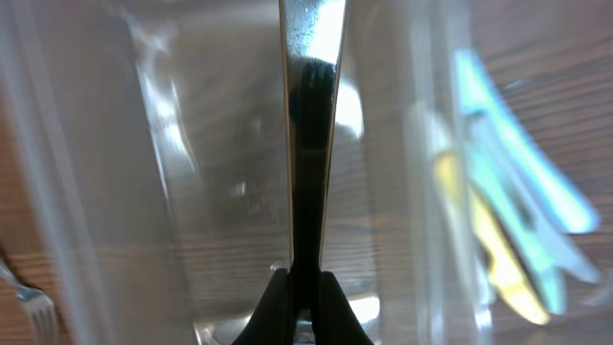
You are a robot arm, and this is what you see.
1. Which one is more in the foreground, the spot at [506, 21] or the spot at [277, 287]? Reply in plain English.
Comparing the spot at [506, 21] and the spot at [277, 287], the smaller distance from the camera belongs to the spot at [277, 287].
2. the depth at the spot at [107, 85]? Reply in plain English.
The estimated depth of the spot at [107, 85] from the camera is 23.2cm.
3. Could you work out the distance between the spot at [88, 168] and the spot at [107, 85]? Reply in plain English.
The actual distance between the spot at [88, 168] and the spot at [107, 85] is close to 6.7cm.
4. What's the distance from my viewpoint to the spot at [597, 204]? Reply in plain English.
The camera sees the spot at [597, 204] at a depth of 25.1cm.
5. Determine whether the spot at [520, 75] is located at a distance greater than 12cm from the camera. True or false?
True
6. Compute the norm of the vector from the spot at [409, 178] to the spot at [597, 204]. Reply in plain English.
The real-world distance between the spot at [409, 178] and the spot at [597, 204] is approximately 15.7cm.
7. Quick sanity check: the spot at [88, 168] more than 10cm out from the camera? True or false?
True
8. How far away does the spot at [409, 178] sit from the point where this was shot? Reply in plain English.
The camera depth at the spot at [409, 178] is 24.6cm.
